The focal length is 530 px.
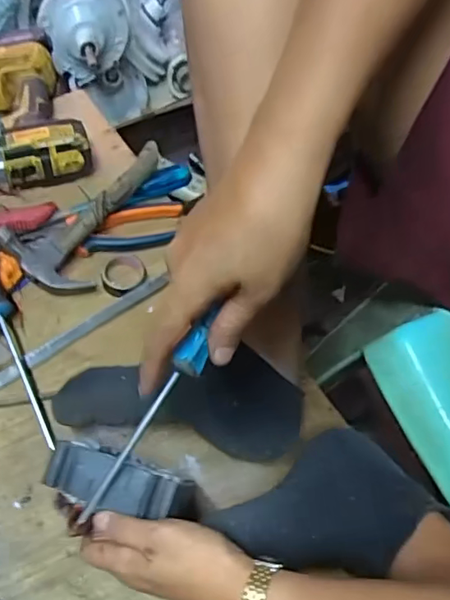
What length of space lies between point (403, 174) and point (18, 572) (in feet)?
1.401

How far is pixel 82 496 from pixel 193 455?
152mm

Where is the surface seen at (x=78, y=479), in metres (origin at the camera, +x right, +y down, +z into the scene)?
(-0.104, 0.130, 0.353)

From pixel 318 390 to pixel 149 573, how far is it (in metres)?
0.276

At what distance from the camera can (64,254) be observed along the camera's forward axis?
54.3cm

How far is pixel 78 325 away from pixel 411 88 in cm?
33.0

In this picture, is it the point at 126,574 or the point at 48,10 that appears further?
the point at 48,10

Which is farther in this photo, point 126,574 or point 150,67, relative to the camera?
point 150,67

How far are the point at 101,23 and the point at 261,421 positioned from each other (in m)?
0.604

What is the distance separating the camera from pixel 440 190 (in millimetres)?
425

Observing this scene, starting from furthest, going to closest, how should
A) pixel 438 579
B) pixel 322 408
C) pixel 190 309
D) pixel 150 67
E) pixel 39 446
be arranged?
pixel 150 67 > pixel 322 408 > pixel 39 446 > pixel 438 579 > pixel 190 309

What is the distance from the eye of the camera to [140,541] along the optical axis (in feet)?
1.033

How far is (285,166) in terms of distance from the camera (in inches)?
11.10

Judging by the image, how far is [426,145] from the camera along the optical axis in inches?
16.40

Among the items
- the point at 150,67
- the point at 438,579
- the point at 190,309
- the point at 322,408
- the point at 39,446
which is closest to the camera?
the point at 190,309

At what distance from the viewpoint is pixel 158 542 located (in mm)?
309

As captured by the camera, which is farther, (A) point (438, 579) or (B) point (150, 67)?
(B) point (150, 67)

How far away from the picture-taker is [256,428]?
1.465 feet

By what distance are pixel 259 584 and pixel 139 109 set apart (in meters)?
0.791

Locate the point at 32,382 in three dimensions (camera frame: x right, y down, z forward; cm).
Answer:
(-18.8, 8.2, 48.8)

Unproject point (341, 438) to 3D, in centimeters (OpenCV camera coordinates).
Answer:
(9.3, 12.1, 45.3)

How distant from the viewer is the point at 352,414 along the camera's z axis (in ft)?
2.778

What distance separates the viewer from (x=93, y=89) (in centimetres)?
84.0
